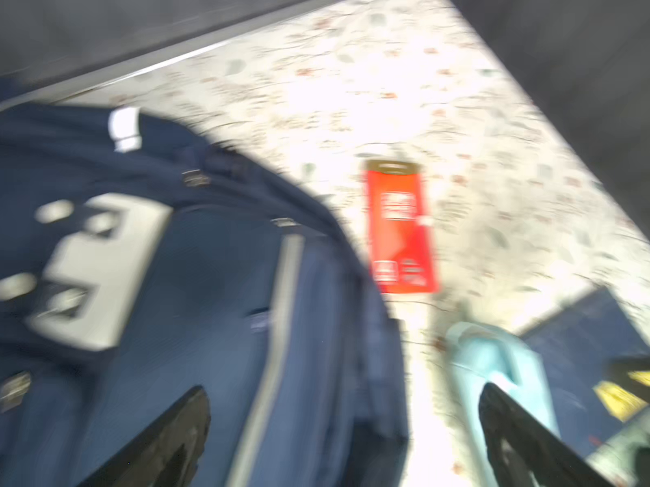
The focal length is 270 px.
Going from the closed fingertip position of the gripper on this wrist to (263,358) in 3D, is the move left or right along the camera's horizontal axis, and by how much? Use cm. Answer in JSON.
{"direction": "left", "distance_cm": 5.3}

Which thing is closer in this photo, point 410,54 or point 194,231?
point 194,231

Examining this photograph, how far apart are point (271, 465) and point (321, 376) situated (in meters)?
0.07

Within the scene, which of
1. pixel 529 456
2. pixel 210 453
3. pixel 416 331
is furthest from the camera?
pixel 416 331

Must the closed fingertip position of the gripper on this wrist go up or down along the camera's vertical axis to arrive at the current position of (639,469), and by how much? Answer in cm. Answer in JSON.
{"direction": "down", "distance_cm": 4.9}

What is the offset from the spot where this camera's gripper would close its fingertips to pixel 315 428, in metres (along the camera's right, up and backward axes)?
(-0.012, -0.084, -0.120)

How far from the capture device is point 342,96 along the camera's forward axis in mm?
384

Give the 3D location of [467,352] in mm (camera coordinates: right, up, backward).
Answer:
(142, -102, -263)

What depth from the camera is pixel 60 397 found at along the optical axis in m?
0.20

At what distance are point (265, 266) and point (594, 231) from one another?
0.47 m

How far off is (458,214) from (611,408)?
275 mm

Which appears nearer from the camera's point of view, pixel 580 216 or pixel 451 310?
pixel 451 310

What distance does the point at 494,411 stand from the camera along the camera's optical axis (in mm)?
81

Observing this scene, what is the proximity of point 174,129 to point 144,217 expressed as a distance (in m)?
0.09

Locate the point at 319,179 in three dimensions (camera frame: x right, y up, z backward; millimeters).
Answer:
(-6, 74, -345)

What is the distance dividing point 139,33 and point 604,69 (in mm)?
653

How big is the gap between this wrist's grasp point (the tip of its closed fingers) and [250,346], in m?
0.14

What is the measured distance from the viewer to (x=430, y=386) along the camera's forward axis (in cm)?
29.5

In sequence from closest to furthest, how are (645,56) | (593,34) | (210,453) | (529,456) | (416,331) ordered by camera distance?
(529,456), (210,453), (416,331), (645,56), (593,34)

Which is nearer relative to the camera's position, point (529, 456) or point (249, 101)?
point (529, 456)

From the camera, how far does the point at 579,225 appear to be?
1.246 feet

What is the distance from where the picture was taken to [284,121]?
0.36 meters

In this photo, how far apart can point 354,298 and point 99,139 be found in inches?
10.29

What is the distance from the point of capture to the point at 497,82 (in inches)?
17.12

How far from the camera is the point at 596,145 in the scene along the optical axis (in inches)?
17.06

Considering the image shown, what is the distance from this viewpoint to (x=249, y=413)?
0.21 metres

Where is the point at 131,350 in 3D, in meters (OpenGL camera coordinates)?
(-0.138, -0.072, -0.206)
